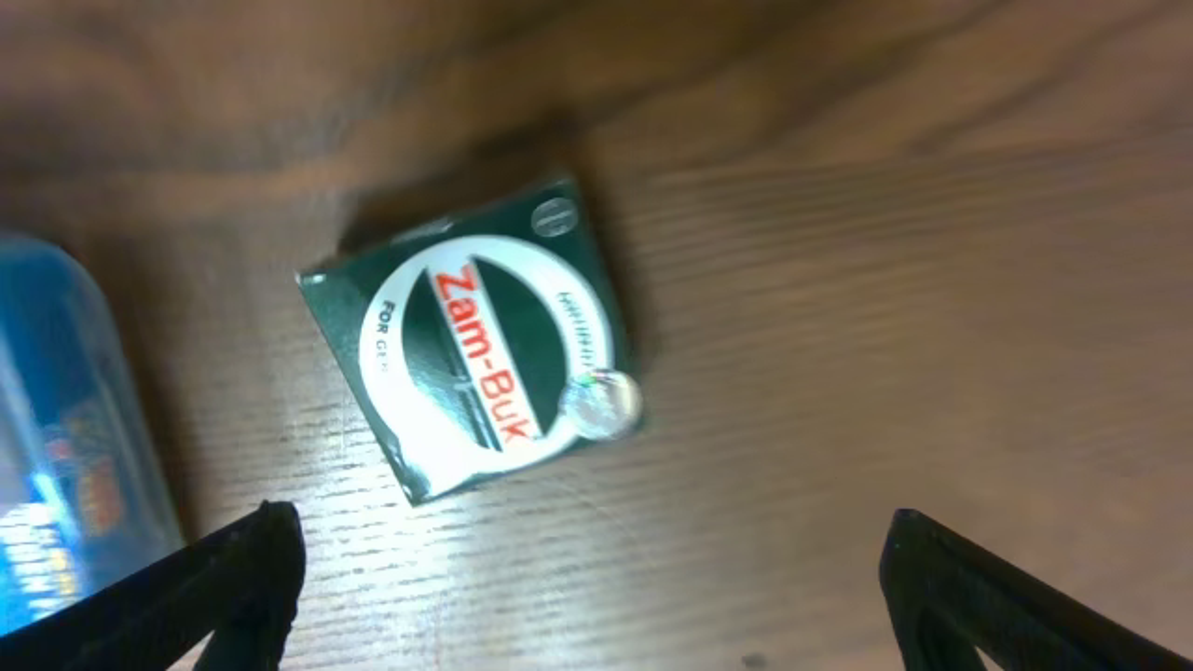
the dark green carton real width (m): 0.063
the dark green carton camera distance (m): 0.136
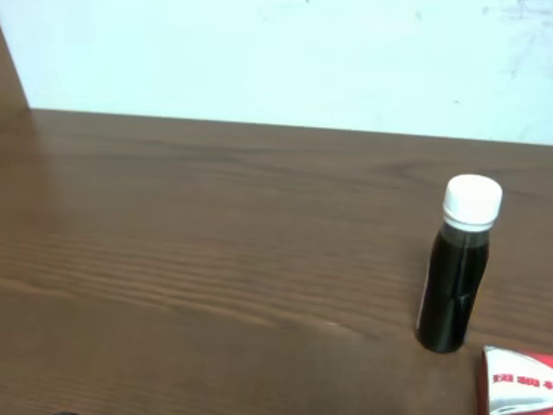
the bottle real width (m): 0.031
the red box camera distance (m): 0.257
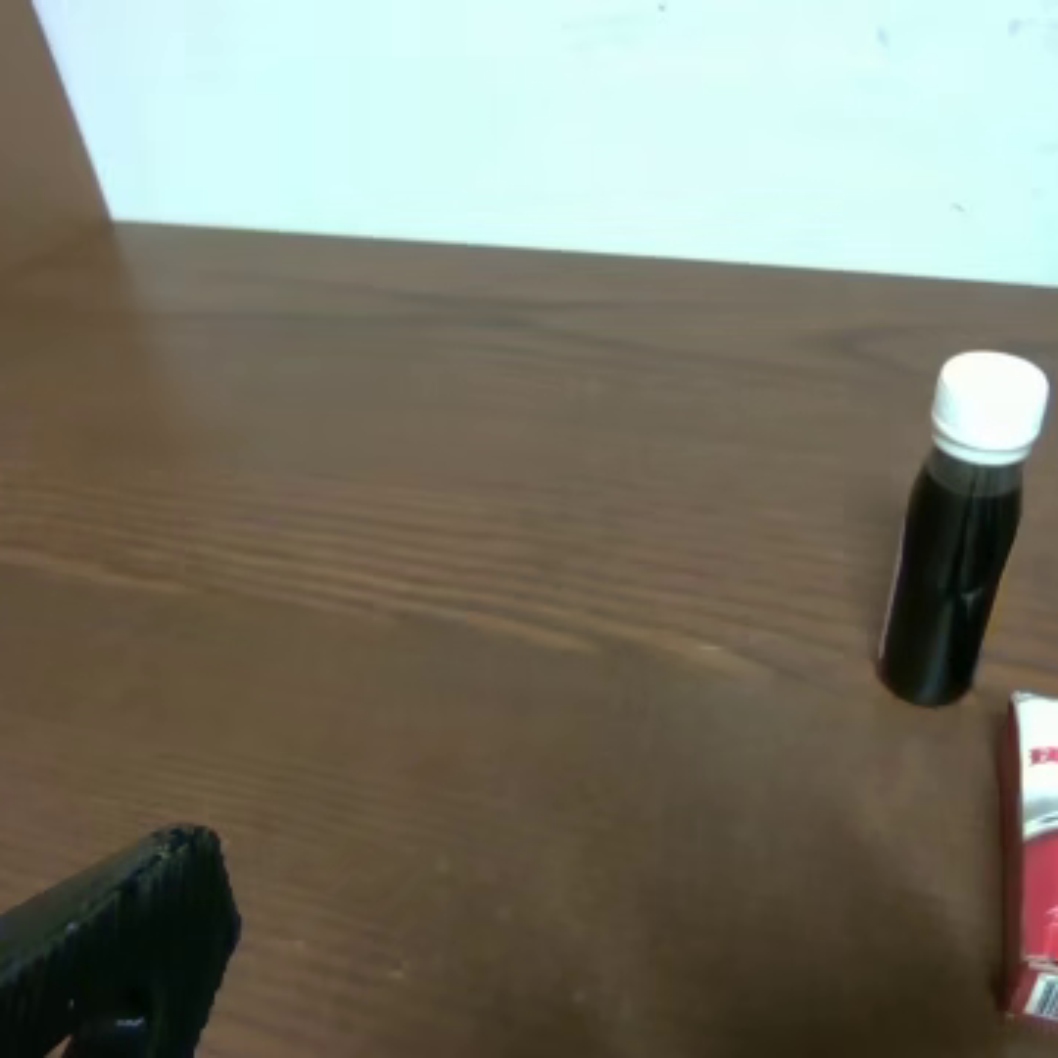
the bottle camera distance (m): 0.253
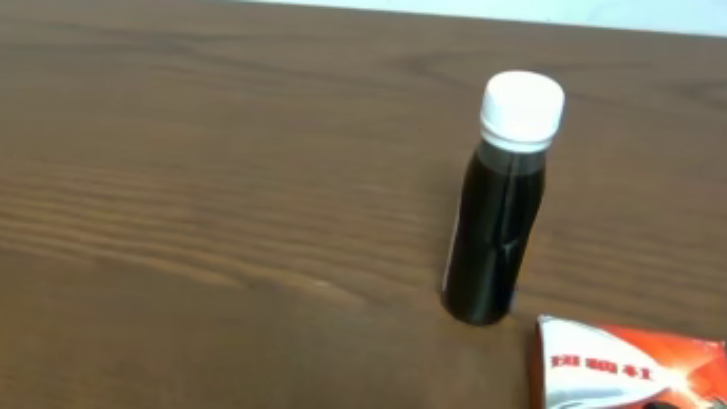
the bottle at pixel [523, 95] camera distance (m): 0.253
